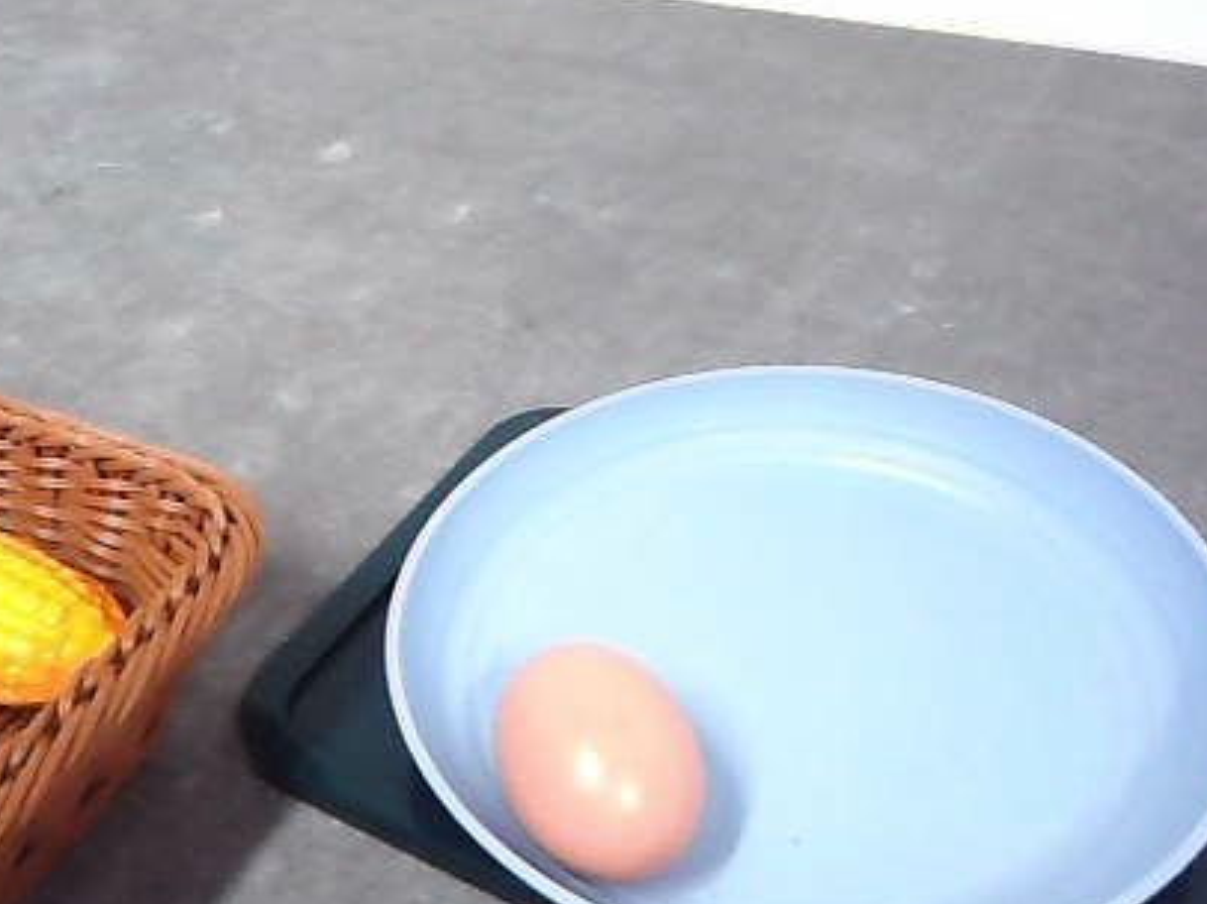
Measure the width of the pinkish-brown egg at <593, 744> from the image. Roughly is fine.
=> 0.05 m
